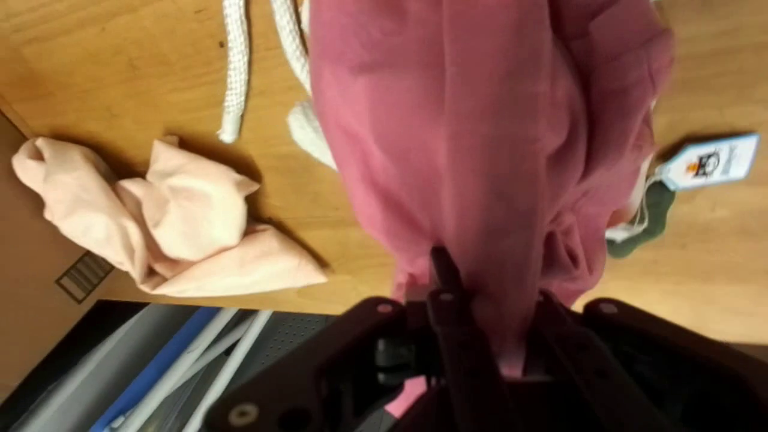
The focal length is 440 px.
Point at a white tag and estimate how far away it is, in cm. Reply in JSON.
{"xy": [711, 161], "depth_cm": 27.1}
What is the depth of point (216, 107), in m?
0.360
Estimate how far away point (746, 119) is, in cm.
25.3
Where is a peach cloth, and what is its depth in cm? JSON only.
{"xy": [192, 222], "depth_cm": 39.1}
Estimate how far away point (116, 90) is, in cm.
38.1
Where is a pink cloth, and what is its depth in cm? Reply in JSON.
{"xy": [480, 149], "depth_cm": 12.7}
